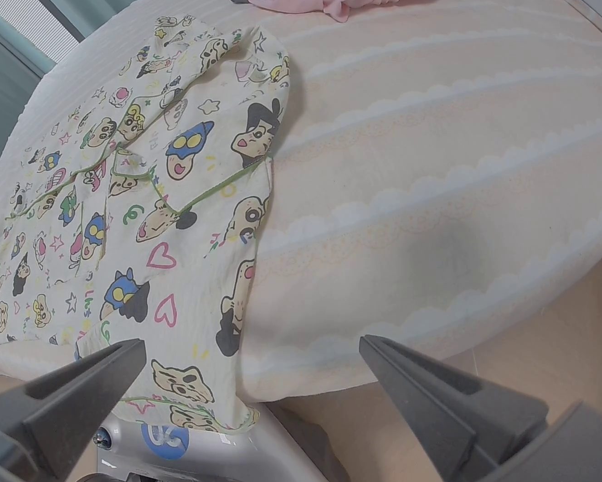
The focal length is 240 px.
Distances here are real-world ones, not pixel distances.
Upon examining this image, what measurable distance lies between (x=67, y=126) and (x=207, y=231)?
44.3 cm

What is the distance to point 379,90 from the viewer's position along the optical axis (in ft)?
0.600

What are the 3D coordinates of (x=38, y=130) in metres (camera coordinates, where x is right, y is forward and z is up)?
(-0.686, 0.339, 0.296)

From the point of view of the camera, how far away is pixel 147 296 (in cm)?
14.9

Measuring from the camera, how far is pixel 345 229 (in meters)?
0.154

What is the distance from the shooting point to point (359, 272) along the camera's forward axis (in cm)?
14.6

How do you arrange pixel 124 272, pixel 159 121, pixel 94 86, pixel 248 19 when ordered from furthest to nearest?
pixel 94 86 > pixel 248 19 > pixel 159 121 > pixel 124 272

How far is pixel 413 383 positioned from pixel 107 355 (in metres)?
0.100

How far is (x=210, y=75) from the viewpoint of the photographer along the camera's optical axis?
21.9cm

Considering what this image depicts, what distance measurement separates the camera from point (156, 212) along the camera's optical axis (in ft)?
0.565

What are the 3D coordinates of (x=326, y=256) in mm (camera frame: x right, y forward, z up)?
(16, 151, -9)

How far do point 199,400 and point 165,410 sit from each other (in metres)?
0.051

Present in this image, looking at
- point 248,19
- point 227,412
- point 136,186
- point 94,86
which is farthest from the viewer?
point 94,86

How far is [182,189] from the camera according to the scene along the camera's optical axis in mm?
170

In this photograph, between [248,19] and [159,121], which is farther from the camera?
[248,19]

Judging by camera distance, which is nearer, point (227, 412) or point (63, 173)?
point (227, 412)

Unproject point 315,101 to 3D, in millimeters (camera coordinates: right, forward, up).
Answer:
(17, 190, 121)

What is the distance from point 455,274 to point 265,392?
14.1 cm

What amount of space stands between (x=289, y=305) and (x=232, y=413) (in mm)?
82

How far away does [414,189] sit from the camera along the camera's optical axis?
0.154 meters

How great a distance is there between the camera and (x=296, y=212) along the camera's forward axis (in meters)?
0.163

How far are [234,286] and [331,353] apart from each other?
0.074 metres

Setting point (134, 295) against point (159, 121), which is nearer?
point (134, 295)
